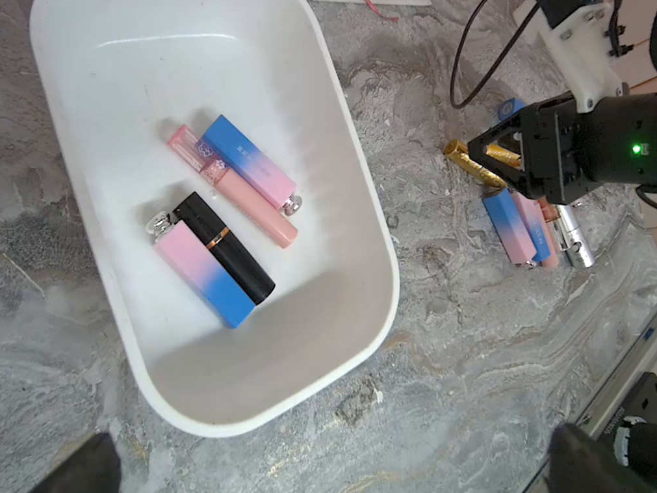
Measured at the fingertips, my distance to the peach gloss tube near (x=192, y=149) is 8.8in.
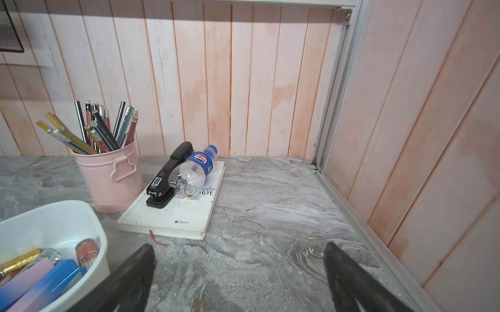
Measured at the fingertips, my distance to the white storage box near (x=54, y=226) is 12.8in.
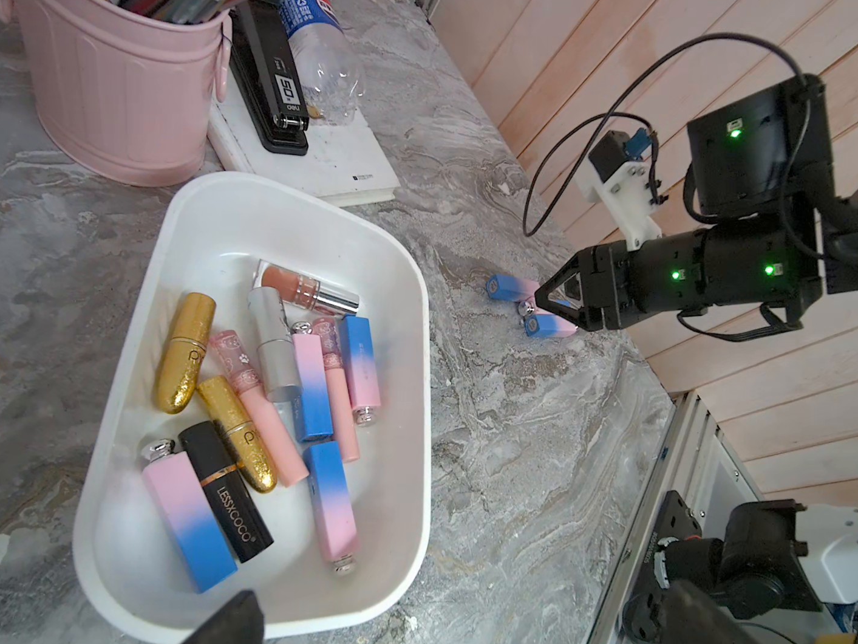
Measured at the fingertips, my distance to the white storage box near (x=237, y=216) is 10.6in.
